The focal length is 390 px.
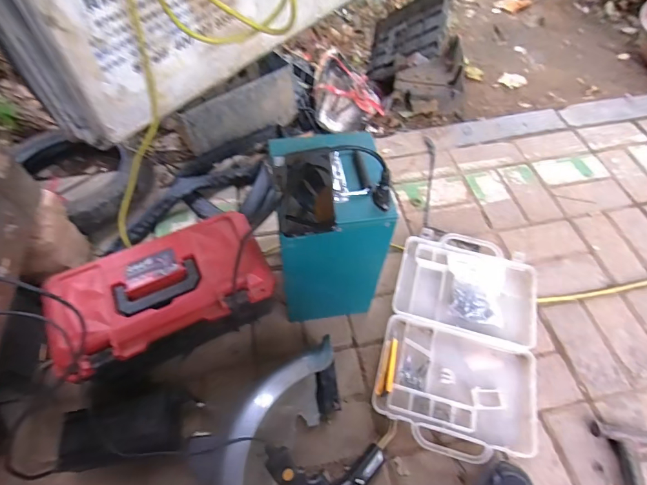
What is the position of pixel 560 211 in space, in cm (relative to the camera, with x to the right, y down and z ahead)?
(58.9, -7.6, 96.0)

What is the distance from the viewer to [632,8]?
4.591 feet

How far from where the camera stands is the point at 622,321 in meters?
0.81

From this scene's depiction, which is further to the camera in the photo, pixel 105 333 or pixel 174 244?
pixel 174 244

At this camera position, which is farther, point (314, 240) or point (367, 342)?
point (367, 342)

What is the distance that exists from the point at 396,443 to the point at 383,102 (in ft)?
3.12

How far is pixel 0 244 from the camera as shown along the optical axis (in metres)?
0.59

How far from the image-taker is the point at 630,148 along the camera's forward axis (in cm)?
106.8

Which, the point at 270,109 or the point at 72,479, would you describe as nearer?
the point at 72,479

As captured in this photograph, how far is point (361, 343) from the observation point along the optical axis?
0.78 metres

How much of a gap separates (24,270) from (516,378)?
901 mm

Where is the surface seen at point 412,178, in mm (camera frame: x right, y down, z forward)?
(234, -169, 1019)

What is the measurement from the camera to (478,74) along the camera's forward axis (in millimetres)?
1289

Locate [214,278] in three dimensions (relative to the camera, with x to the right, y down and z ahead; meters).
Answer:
(-0.185, 0.062, 0.653)

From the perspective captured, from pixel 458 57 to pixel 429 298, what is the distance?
851 mm

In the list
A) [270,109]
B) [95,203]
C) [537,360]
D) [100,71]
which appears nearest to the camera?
[100,71]

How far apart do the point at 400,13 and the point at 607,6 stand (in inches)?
34.55

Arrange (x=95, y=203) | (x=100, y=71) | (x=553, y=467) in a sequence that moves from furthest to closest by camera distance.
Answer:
(x=95, y=203), (x=553, y=467), (x=100, y=71)

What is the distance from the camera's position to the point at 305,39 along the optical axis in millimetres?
1358

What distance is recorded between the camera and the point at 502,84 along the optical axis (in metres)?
1.29

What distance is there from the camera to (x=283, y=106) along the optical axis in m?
1.06

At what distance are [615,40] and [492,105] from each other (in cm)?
60.7

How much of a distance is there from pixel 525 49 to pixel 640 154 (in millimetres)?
562
